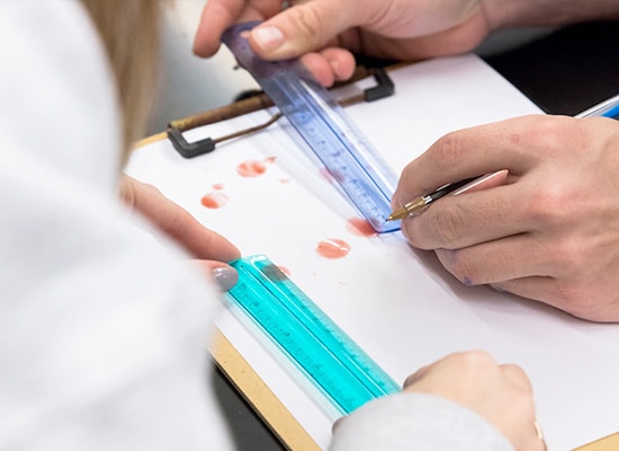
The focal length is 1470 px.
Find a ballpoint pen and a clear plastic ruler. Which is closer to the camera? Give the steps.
Ballpoint pen: at (427, 200), depth: about 74.9 cm
Clear plastic ruler: at (323, 130), depth: about 84.1 cm
Compare the depths: 74.9 < 84.1
Answer: ballpoint pen
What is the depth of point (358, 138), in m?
0.83
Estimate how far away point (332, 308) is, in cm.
73.1
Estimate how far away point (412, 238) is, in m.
0.76
